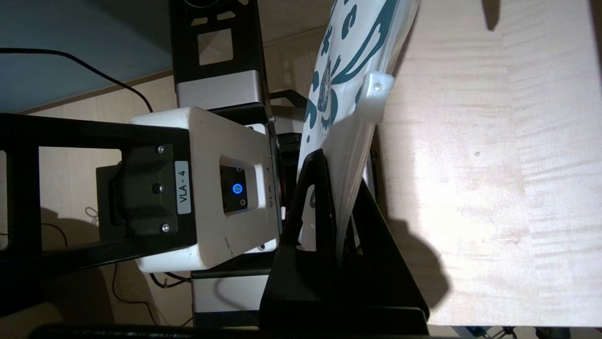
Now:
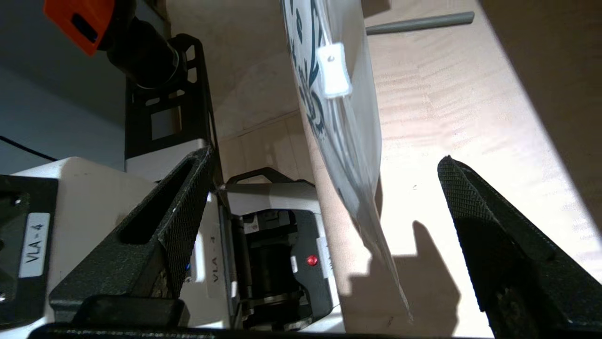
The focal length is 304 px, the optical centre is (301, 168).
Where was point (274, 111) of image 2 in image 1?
[296, 25]
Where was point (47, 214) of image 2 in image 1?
[186, 162]
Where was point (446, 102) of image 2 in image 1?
[522, 76]
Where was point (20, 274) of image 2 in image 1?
[178, 211]
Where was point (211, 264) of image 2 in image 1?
[268, 191]
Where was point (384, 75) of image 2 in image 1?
[466, 39]
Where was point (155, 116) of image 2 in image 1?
[203, 37]
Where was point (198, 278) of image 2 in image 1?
[260, 205]
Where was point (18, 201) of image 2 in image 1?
[160, 149]
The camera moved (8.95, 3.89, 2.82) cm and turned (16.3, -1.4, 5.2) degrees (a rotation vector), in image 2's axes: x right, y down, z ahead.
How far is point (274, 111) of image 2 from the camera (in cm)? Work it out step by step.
Match in image 1: (296, 25)
Lens distortion: small
Without the rotation = (296, 25) rotated by (-16.3, 1.4, -5.2) degrees = (295, 121)
Disparity in x = 295 - 274 = 21 px
Pixels from centre = 295 - 301 = -6 px
Depth = (focal length * move right - pixels from centre * move ahead) / disparity = (304 * 8.95 - (-6) * 2.82) / 21 = (2720.8 - (-16.92)) / 21 = 2737.72 / 21 = 130.4 cm
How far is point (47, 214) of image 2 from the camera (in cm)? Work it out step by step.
Match in image 1: (186, 162)
Lens distortion: small
Without the rotation = (186, 162) rotated by (-16.3, 1.4, -5.2) degrees = (194, 261)
Disparity in x = 194 - 47 = 147 px
Pixels from centre = 194 - 301 = -107 px
Depth = (focal length * move right - pixels from centre * move ahead) / disparity = (304 * 8.95 - (-107) * 2.82) / 147 = (2720.8 - (-301.74)) / 147 = 3022.54 / 147 = 20.6 cm
